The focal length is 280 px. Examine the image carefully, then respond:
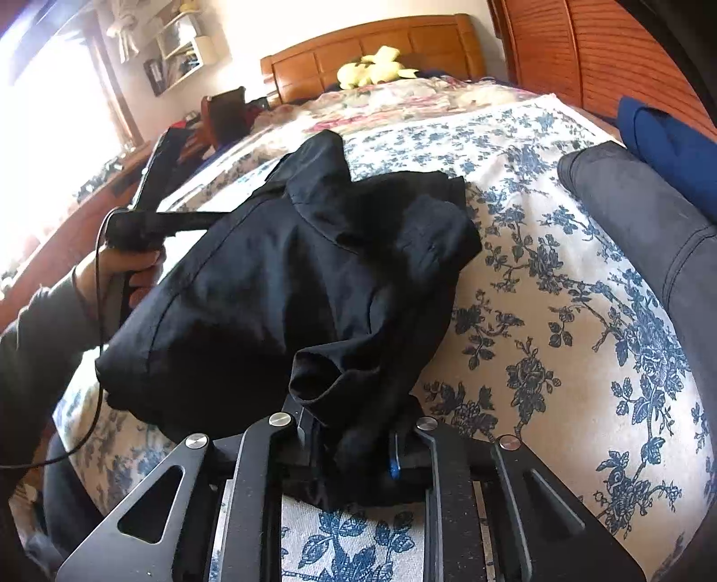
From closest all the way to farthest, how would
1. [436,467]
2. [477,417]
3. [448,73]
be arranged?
[436,467] → [477,417] → [448,73]

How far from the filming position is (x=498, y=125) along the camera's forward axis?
41.2 centimetres

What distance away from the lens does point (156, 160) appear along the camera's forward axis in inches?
7.08

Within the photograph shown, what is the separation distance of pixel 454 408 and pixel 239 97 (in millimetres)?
1816

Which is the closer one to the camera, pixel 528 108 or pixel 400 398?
pixel 400 398

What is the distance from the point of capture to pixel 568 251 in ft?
0.56

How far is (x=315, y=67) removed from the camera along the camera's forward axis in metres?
1.33

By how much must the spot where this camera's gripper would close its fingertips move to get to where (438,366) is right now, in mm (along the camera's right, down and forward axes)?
(46, 1, 10)

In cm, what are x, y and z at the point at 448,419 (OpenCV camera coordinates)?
(4.6, 5.8, 11.5)

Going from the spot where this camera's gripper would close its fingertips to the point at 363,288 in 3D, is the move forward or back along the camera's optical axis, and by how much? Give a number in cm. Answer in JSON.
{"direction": "back", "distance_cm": 1.9}

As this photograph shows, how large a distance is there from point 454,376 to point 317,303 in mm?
79

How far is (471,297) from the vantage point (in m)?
0.17

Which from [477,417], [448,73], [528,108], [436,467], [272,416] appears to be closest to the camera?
[436,467]

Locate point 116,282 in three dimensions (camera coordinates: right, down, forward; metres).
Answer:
(-0.225, -0.014, 0.193)

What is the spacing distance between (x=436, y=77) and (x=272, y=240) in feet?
5.12

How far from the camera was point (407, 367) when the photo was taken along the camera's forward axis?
0.10m

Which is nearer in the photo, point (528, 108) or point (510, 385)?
point (510, 385)

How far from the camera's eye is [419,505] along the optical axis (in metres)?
0.09

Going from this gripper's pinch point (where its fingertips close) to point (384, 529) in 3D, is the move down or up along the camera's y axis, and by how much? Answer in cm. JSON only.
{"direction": "down", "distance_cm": 5.7}

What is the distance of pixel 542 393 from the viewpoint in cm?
10.8

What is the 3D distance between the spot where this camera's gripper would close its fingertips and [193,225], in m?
0.19

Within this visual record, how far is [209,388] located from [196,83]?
2.55m

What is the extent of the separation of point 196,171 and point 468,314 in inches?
50.86

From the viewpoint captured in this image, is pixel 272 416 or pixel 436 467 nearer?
pixel 436 467

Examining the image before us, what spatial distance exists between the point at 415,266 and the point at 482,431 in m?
0.08

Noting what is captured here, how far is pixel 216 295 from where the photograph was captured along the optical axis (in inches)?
4.64

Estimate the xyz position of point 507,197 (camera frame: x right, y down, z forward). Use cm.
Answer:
(16.5, -10.5, 24.3)
